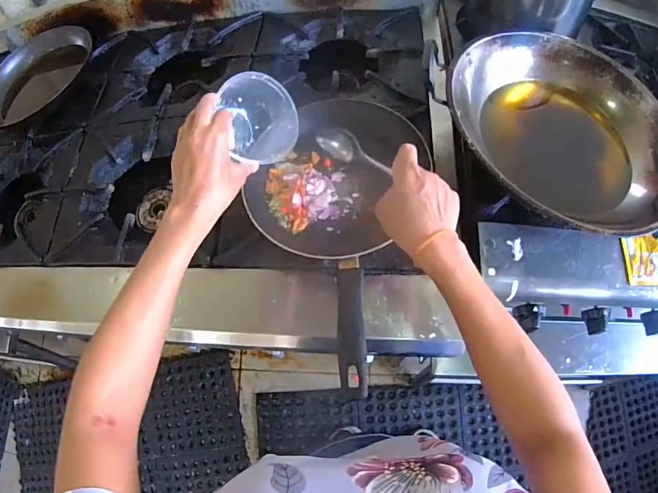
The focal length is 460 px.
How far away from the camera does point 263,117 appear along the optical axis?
0.536 metres

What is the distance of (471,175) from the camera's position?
25.16 inches

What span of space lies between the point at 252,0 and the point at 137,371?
77.4 cm

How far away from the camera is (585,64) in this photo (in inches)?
25.60

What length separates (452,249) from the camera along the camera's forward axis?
1.286ft

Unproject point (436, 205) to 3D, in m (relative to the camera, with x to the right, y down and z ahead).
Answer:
(0.099, -0.040, 0.412)

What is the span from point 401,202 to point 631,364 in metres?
0.781

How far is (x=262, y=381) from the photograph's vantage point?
135.3 cm

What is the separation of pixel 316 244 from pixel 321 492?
40.7 centimetres

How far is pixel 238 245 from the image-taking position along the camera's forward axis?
61.5 centimetres

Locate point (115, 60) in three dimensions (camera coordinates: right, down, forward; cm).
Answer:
(-44.7, -40.7, 83.0)

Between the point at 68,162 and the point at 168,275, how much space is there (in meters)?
0.530

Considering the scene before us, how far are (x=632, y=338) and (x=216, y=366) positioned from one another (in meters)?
1.176

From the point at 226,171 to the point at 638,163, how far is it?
0.623 meters

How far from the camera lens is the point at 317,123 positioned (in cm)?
66.6

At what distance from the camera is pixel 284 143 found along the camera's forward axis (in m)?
0.544

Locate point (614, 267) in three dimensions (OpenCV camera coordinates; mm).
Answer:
(417, 19, 568)

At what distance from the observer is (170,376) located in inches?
53.70
